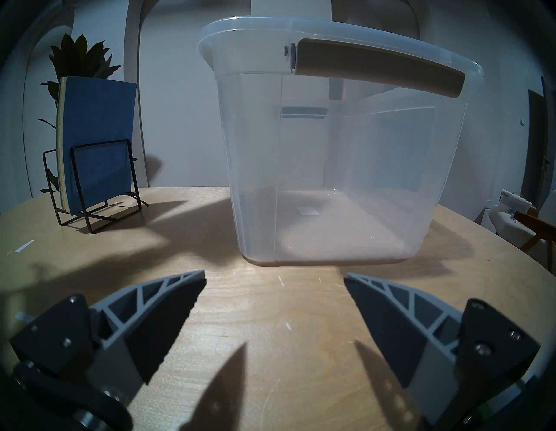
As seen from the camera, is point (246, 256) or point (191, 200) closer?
point (246, 256)

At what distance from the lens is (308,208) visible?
8.10 inches

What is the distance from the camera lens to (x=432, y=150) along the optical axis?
0.186m

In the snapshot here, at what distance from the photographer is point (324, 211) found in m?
0.208

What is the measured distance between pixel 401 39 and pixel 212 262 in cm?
28.1

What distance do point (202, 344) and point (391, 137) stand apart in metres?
0.228

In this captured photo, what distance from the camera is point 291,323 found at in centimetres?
16.5

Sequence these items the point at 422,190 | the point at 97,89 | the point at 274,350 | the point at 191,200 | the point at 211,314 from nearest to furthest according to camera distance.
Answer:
the point at 274,350 → the point at 211,314 → the point at 422,190 → the point at 97,89 → the point at 191,200

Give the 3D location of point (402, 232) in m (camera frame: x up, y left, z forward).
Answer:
(-0.020, -0.144, 0.227)

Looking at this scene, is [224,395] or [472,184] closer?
[224,395]

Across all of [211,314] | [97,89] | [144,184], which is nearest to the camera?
[211,314]

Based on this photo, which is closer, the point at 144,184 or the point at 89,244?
the point at 89,244

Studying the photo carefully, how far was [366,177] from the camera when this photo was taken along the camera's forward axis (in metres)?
0.194

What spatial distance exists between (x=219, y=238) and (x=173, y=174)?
144.7cm

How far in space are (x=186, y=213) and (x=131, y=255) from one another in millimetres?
153

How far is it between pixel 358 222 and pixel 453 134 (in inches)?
5.13

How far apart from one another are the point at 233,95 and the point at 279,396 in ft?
0.699

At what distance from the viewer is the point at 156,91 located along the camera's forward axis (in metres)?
1.330

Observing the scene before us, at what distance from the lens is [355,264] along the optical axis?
0.806 ft

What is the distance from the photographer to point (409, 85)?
13.4 centimetres

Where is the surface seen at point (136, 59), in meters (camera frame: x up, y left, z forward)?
(1.059, 0.948, 1.205)

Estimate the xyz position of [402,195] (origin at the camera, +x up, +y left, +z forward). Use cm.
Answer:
(1.9, -13.0, 20.6)

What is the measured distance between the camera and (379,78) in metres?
0.132
